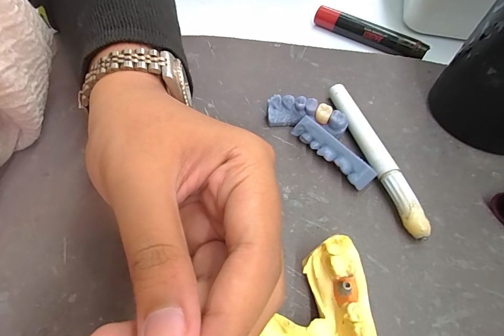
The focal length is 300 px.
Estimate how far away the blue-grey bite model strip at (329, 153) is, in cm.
17.5
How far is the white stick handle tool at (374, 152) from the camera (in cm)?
17.7
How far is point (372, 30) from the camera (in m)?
0.23
